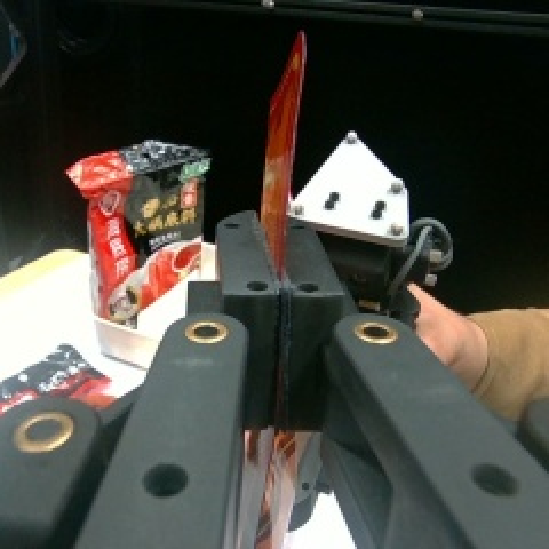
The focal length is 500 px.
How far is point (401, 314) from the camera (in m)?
0.244
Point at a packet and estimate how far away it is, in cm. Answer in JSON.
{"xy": [138, 181], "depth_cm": 46.0}
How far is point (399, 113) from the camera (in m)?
0.935
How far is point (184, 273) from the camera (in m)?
0.553
